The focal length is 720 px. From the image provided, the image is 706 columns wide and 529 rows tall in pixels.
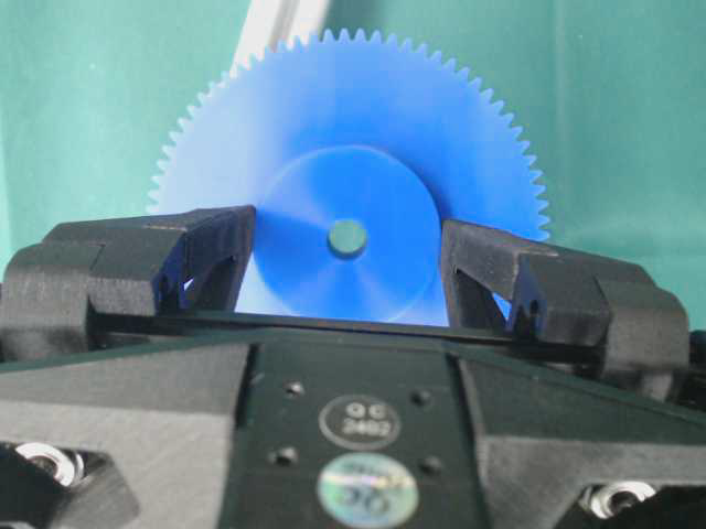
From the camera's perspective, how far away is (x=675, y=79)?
320 mm

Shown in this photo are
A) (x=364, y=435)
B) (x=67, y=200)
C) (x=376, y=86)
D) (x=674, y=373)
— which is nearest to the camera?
(x=364, y=435)

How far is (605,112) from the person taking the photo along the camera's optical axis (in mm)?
321

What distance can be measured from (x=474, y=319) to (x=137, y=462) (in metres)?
0.100

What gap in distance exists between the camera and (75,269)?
4.51 inches

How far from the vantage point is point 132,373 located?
0.092m

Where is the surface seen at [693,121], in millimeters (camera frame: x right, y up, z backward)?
(155, 69, -322)

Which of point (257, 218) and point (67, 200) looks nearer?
point (257, 218)

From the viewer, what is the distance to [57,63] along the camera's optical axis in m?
0.305

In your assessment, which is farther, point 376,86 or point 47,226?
point 47,226

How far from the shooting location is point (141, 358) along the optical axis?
9.5cm

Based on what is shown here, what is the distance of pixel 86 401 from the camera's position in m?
0.086

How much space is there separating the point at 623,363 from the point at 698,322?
0.253 metres

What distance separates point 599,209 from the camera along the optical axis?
326 mm

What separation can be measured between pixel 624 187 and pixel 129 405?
28.9cm

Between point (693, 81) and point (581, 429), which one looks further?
point (693, 81)

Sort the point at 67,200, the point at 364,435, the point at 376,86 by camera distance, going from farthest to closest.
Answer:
the point at 67,200, the point at 376,86, the point at 364,435

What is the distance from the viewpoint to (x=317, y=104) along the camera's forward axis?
17.5cm

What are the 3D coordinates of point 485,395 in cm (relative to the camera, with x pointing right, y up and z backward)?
(1.8, -1.5, -9.2)

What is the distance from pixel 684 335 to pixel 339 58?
10.2 centimetres

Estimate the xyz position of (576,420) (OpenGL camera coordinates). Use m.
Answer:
(0.028, -0.018, -0.089)

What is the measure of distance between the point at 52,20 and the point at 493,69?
19.1 cm

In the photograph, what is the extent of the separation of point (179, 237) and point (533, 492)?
0.076 metres
